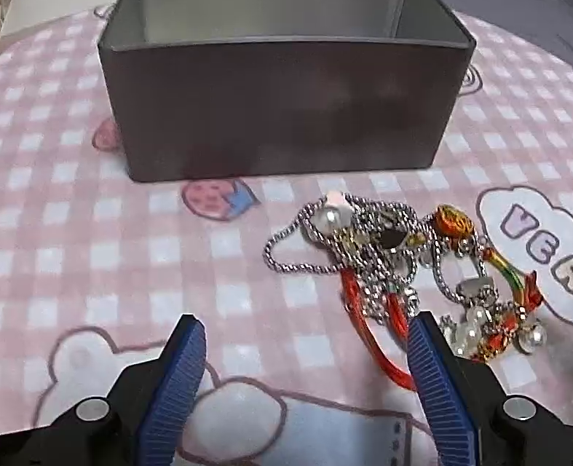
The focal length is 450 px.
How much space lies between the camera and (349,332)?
152 mm

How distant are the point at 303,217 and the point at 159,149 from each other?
2.54 inches

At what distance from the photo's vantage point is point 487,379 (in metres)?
0.09

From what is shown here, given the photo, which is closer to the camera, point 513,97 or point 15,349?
point 15,349

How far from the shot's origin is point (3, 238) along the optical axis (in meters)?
0.17

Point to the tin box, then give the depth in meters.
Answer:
(285, 109), 0.166 meters

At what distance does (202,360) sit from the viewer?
120 millimetres

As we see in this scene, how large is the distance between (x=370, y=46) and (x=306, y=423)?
0.13 m

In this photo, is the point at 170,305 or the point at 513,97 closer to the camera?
the point at 170,305

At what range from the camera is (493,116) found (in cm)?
23.4

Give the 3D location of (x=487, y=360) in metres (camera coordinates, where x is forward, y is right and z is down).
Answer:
(0.146, 0.072, 0.047)

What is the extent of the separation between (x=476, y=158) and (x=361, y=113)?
0.08m

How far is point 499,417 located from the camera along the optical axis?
2.84 inches

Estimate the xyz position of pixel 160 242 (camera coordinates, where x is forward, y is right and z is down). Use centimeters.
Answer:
(17.0, -4.9, 0.4)

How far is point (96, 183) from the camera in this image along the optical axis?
0.609ft

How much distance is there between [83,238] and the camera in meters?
0.17

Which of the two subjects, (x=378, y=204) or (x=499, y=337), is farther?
(x=378, y=204)

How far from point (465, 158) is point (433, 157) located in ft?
0.07
